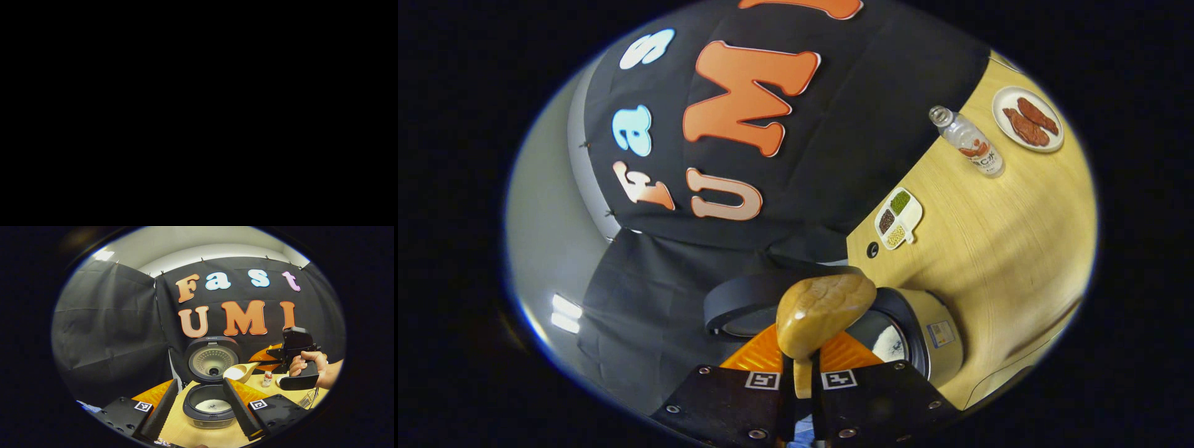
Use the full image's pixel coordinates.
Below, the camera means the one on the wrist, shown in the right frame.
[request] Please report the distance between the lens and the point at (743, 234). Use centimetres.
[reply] About 92.7 cm from the camera.
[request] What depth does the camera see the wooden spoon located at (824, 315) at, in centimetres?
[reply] 8.0 cm from the camera.
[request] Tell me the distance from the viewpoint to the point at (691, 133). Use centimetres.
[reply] That's 46.9 cm.
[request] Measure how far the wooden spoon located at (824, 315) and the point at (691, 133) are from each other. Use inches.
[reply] roughly 24.5 in
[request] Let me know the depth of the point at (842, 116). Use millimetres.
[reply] Its depth is about 430 mm.
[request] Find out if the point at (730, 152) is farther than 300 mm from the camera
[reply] yes
